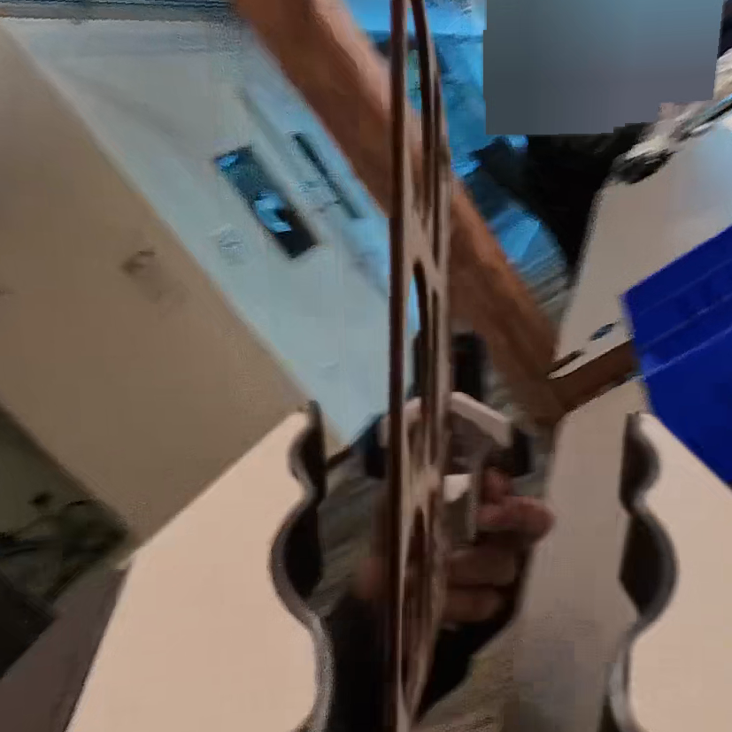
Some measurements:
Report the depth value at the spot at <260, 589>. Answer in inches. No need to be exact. about 3 inches
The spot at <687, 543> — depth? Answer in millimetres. about 88 millimetres
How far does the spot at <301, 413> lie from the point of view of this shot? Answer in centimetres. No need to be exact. about 13 centimetres
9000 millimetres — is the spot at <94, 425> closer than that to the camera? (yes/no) yes
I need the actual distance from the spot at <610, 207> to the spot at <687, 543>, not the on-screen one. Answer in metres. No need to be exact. about 1.54 metres
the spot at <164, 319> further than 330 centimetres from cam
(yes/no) yes
